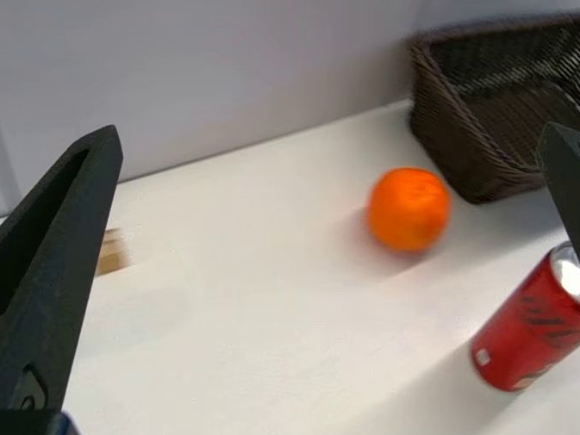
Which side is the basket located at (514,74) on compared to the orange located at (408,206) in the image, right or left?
right
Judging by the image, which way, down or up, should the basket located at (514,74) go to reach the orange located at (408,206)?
down
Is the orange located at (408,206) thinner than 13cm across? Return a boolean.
true
